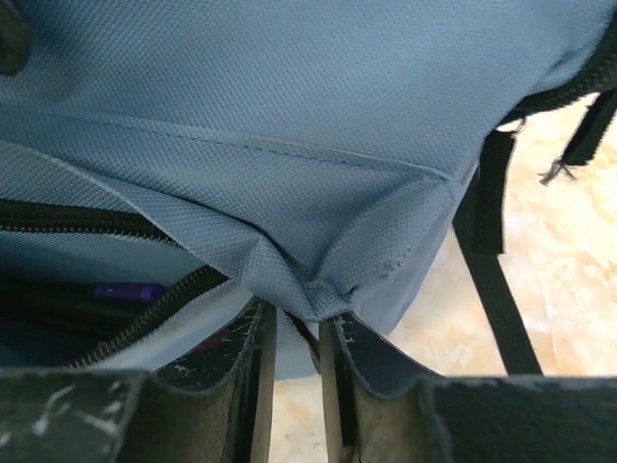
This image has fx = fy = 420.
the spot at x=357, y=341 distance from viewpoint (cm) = 9.2
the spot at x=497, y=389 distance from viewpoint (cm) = 3.3
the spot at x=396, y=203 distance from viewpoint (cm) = 10.3
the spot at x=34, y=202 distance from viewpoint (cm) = 11.3
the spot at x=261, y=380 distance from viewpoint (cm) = 10.9
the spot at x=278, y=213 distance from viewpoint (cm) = 10.6
